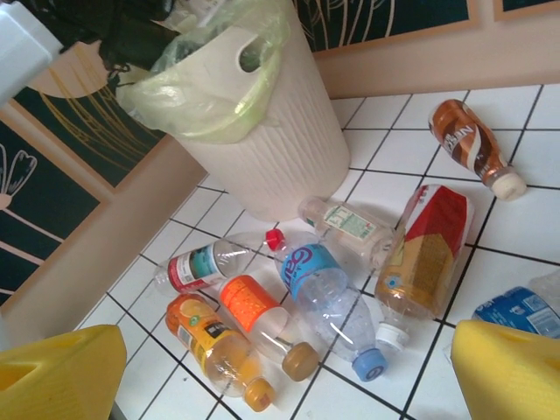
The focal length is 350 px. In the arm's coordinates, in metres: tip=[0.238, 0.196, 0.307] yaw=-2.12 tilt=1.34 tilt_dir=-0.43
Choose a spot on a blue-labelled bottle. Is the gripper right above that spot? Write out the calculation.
Blue-labelled bottle: pixel (325, 293)
Spot straight below the gripper: below the image
Offset right in the image ≈ -0.066 m
Offset up in the image ≈ 0.181 m
Image right, in the arm's axes = (cos(yaw), sin(yaw)) = (cos(-2.12), sin(-2.12)) = (-0.522, -0.853)
Image up, in the arm's axes = (-sin(yaw), cos(yaw)) = (0.853, -0.522)
Move = offset right × image right + offset up × image up = -0.066 × (-0.522, -0.853) + 0.181 × (0.853, -0.522) = (0.189, -0.038) m
Goal = tip + move = (0.238, 0.196) + (0.189, -0.038) = (0.427, 0.158) m
Distance to move = √(0.189² + (-0.038)²) = 0.193 m
Lined up (within 0.02 m)? 0.193 ≥ 0.02, so no
